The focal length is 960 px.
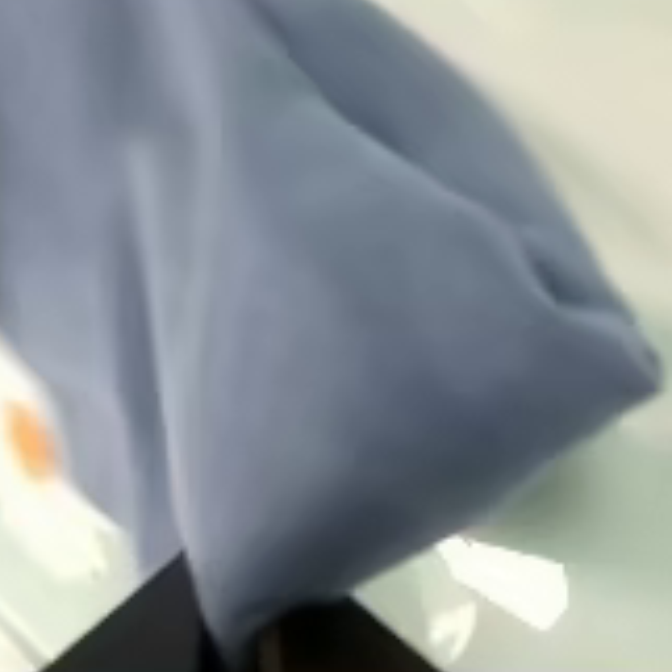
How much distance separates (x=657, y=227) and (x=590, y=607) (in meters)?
0.086

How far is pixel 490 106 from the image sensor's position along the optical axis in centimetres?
19.5

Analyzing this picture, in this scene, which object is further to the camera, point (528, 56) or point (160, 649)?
point (528, 56)

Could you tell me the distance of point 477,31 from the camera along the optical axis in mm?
190

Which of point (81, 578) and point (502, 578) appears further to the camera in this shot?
point (81, 578)

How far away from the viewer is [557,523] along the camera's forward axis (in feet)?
0.697

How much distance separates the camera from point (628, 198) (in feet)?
0.574

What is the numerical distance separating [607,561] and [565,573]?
1.2 centimetres

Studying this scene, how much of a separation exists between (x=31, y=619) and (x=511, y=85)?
15.09 inches

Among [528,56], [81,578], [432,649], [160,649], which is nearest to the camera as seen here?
[160,649]

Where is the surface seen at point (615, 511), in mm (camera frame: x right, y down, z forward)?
(56, 36, 201)

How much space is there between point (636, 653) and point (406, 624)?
0.067 metres

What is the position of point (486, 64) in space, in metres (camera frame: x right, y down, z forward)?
(0.028, -0.052, 0.191)

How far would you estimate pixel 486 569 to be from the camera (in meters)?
0.231

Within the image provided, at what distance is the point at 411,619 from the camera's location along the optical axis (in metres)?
0.255

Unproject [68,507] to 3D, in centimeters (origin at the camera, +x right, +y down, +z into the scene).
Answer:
(-11.2, 7.2, 39.2)

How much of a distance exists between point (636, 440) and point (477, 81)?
0.251 ft

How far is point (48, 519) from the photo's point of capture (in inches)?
16.24

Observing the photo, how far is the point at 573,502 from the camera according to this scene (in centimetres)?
20.8

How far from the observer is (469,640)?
0.791 ft

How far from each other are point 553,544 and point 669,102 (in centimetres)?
9.8

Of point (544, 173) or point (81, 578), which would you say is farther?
point (81, 578)

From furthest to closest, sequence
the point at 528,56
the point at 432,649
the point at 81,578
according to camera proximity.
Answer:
the point at 81,578 > the point at 432,649 > the point at 528,56
